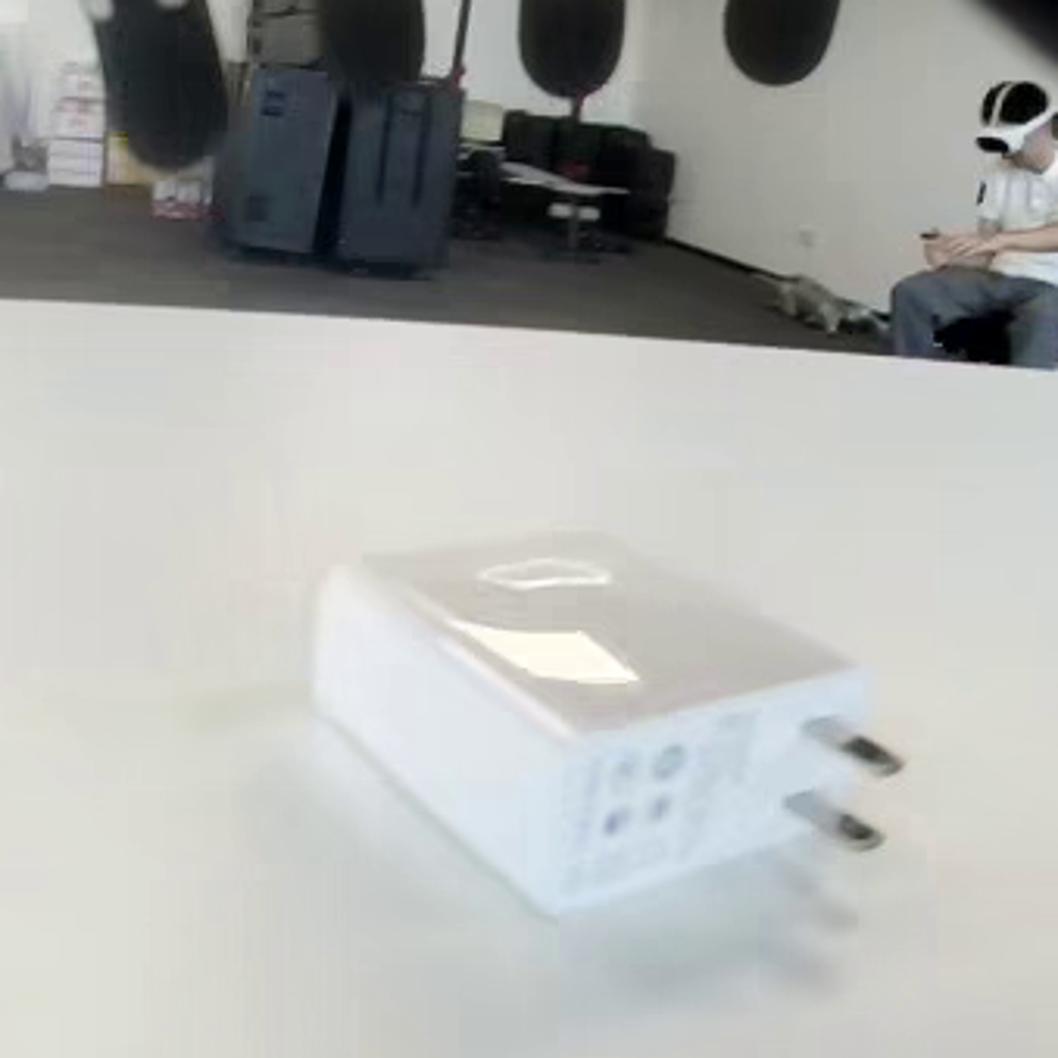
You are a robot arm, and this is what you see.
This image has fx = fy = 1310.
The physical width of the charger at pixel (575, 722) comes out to 8 cm.
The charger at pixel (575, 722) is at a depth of 16 cm.
